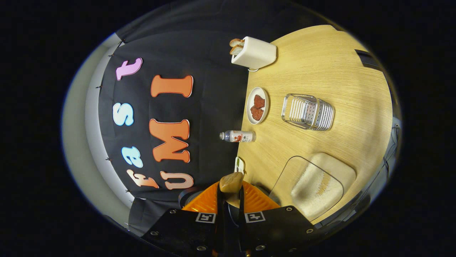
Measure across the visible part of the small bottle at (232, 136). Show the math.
Physical span ≈ 19.0 cm
Edge pixels: (219, 136), (255, 136)
Span in the image = 255 - 219 = 36 px
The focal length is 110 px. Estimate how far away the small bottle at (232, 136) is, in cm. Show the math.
Depth = focal length · physical span / span in the image = 110 · 19.0 / 36 = 58.1 cm
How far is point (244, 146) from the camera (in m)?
0.772
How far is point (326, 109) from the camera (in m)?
0.161
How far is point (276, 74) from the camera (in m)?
0.412
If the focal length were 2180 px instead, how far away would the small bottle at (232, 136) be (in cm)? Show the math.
Depth = focal length · physical span / span in the image = 2180 · 19.0 / 36 = 1150.6 cm
